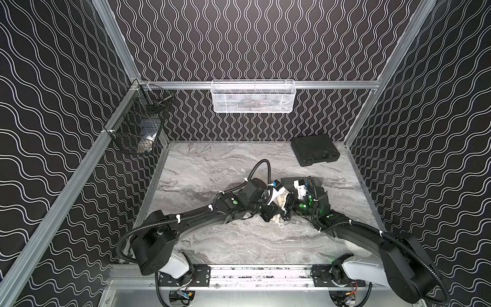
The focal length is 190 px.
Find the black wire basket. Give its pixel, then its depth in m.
(145, 103), 0.979 m
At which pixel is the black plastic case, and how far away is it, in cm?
(310, 149), 111.9 cm
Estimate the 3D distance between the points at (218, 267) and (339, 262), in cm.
46.6
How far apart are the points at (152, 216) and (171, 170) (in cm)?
67.2
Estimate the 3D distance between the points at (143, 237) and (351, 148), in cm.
125.6
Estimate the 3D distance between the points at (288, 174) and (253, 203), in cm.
47.5
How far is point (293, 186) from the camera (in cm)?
82.7
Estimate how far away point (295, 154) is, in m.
1.155
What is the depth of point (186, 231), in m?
0.468
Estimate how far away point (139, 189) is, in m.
0.982
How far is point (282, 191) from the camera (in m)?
0.711
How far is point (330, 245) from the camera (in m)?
0.839
